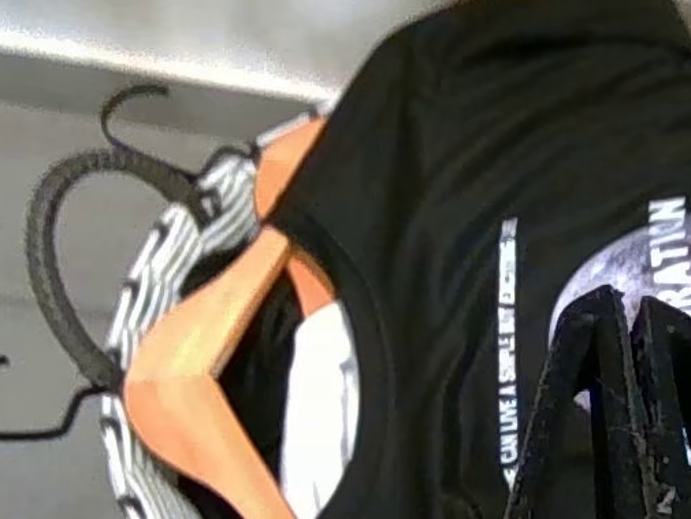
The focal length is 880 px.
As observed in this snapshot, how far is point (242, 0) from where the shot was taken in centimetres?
87.7

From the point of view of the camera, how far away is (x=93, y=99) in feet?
3.338

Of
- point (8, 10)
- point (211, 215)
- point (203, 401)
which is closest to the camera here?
point (203, 401)

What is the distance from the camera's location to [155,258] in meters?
0.515

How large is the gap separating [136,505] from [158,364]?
6.7cm

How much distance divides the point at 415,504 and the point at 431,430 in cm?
3.5

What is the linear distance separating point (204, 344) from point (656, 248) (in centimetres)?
22.6

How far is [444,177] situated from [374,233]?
4.8 cm

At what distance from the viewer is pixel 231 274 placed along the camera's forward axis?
1.565 feet

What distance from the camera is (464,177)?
0.476 m

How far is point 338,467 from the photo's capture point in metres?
0.429

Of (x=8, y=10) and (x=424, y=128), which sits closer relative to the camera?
(x=424, y=128)

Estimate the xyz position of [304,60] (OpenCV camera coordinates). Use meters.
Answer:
(-0.033, -0.190, 0.910)

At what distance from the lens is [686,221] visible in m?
0.425

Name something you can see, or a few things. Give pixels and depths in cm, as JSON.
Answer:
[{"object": "garment", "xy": [523, 151], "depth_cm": 47.8}]

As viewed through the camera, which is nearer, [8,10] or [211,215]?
[211,215]

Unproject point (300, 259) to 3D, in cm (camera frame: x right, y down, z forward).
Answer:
(-2.1, 0.0, 48.4)

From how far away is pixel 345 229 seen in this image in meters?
0.479
